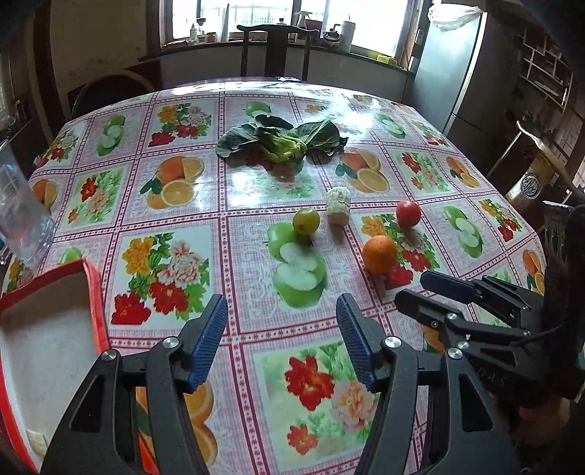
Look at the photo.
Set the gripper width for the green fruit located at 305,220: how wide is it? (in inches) 1.0 inches
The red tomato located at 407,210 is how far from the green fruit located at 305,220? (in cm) 12.4 centimeters
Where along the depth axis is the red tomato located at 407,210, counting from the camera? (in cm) 22.7 centimeters
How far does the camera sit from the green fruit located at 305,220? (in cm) 20.4 centimeters
